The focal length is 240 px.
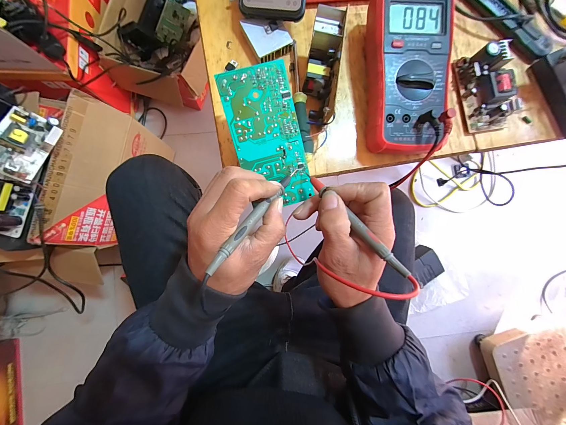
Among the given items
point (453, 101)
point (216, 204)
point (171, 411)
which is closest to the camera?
point (216, 204)

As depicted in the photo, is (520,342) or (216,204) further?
(520,342)

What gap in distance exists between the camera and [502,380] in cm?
76.4

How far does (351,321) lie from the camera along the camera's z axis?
24.5 cm

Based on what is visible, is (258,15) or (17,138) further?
(17,138)

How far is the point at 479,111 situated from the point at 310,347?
1.329ft

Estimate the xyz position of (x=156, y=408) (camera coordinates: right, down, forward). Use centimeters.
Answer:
(-12.1, 18.8, 23.2)

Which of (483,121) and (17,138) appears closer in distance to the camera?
(483,121)

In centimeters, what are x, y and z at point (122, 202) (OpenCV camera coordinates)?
(-23.2, -1.4, 34.9)

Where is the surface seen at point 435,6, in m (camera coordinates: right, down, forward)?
(0.171, -0.232, 0.272)

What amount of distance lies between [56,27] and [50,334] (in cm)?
90.3

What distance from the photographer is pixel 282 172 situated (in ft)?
0.882

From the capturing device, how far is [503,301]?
862mm

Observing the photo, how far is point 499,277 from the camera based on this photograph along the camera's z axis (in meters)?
0.882

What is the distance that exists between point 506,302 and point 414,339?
0.903 meters

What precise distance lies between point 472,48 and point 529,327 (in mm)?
965

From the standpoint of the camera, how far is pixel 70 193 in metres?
0.490

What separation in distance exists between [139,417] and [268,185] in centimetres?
24.7

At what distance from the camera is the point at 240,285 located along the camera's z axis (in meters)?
0.228

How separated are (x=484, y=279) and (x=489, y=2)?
88.5 centimetres

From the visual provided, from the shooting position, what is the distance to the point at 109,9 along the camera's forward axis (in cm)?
66.1

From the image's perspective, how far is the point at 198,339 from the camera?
24.4cm

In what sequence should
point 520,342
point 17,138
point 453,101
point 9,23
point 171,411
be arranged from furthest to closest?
point 520,342
point 9,23
point 17,138
point 453,101
point 171,411
